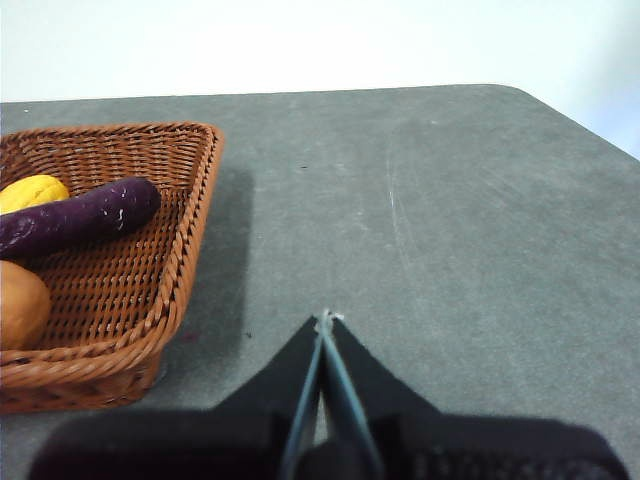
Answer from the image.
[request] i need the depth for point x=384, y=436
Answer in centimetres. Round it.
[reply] Close to 6 centimetres.
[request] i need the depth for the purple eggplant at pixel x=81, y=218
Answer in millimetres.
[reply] It's roughly 297 millimetres from the lens.
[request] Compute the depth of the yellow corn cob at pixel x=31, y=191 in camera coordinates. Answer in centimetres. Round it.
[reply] The depth is 33 centimetres.
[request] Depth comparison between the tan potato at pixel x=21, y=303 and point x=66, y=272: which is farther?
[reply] Point x=66, y=272 is further.
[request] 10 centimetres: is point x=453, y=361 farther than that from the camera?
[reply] Yes.
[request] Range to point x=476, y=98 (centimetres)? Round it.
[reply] Its depth is about 70 centimetres.
